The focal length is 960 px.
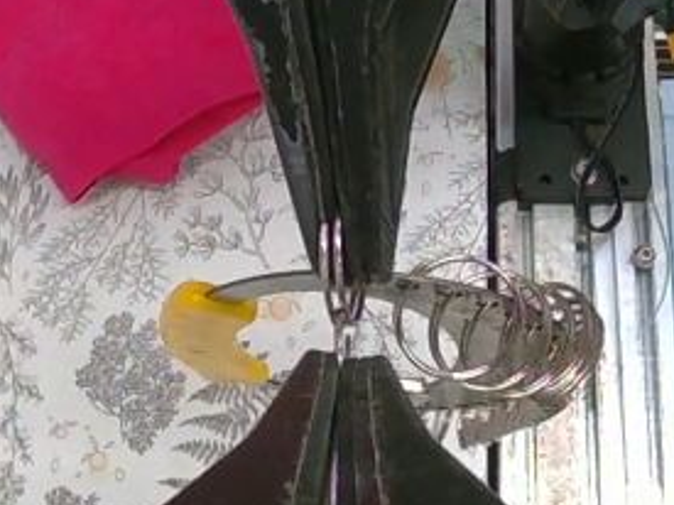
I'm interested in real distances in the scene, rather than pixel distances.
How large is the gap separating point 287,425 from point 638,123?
0.447 meters

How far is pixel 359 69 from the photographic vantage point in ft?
0.442

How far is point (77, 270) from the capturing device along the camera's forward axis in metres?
0.526

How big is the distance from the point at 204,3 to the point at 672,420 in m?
0.339

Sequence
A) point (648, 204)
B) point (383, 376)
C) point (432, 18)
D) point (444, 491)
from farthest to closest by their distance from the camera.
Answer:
point (648, 204) > point (432, 18) > point (383, 376) > point (444, 491)

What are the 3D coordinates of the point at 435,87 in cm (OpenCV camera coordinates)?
(5.6, -9.4, 54.1)

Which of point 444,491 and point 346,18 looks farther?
point 346,18

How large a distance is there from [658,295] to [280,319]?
19.6 centimetres

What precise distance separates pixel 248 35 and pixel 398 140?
0.032m

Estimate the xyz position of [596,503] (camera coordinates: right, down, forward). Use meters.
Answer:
(0.125, 0.121, 0.456)

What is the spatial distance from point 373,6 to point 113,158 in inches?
16.21

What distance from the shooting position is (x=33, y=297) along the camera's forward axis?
52.4cm

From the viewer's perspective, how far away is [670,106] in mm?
524

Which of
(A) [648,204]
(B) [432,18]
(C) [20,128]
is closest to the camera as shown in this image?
(B) [432,18]

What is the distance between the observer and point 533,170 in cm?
50.8

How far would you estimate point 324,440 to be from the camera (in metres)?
0.105

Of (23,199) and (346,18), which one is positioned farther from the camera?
(23,199)

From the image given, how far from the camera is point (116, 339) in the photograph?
51.0 cm

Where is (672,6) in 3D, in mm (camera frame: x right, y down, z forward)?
(196, -143, 549)

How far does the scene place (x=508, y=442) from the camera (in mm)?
468

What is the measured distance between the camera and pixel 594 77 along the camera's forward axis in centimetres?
51.5

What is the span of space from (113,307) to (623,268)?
0.271 metres

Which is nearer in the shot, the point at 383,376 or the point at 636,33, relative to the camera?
the point at 383,376
